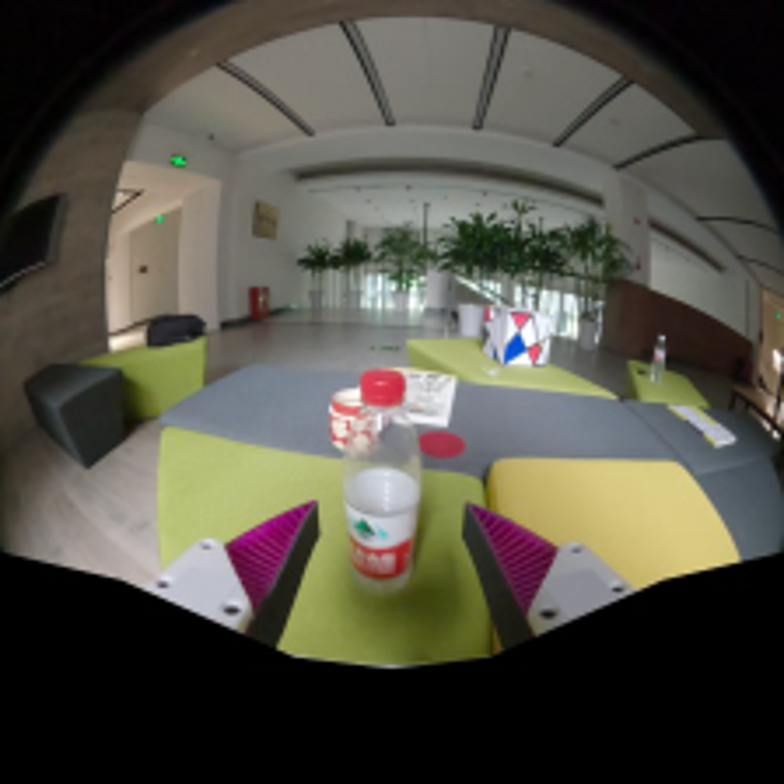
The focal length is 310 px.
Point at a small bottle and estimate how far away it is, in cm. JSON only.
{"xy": [383, 460], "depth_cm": 21.7}
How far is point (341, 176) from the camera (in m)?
5.036
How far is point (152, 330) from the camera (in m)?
1.337
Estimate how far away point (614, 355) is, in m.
3.737
